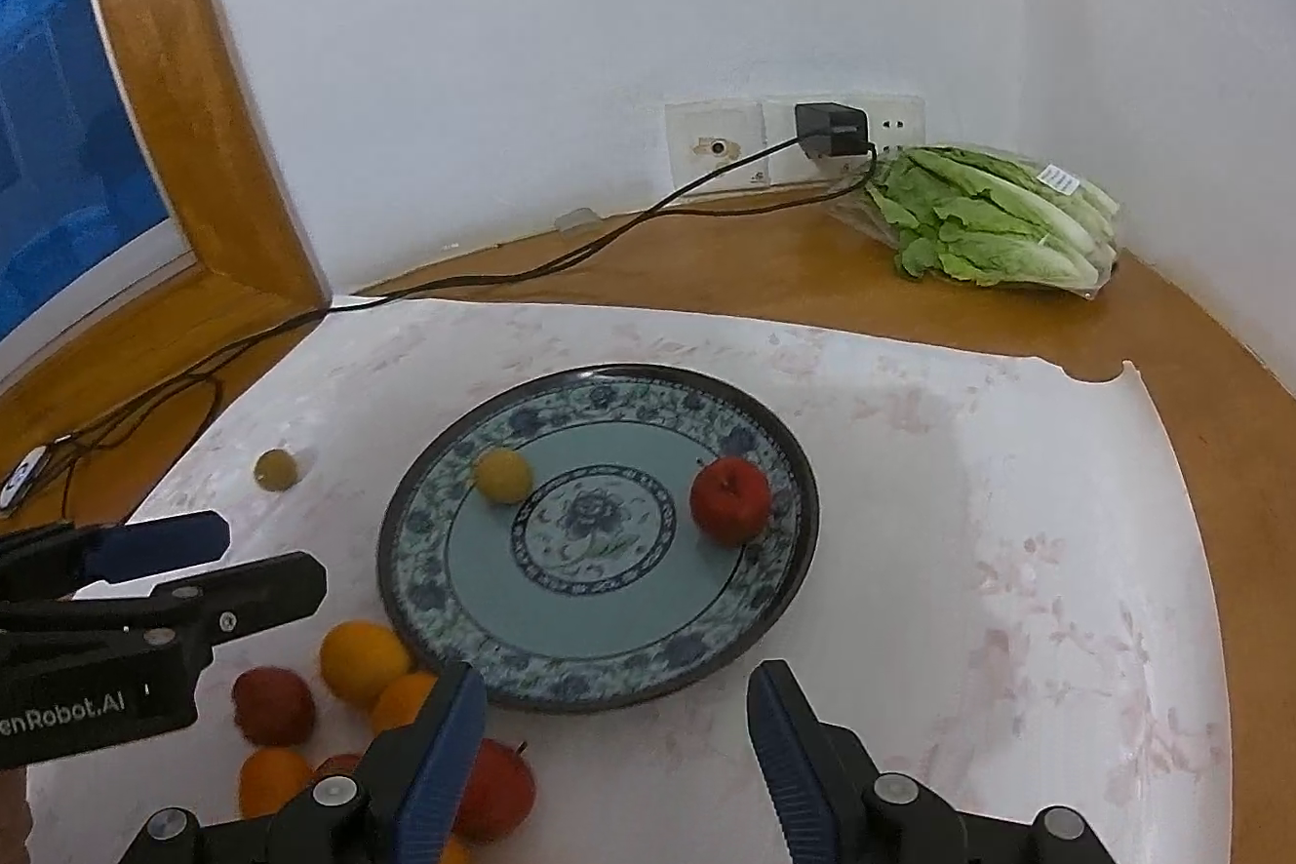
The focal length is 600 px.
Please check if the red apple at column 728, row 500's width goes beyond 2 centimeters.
yes
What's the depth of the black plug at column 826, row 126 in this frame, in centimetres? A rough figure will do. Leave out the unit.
39
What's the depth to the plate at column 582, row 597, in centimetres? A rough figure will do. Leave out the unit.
22
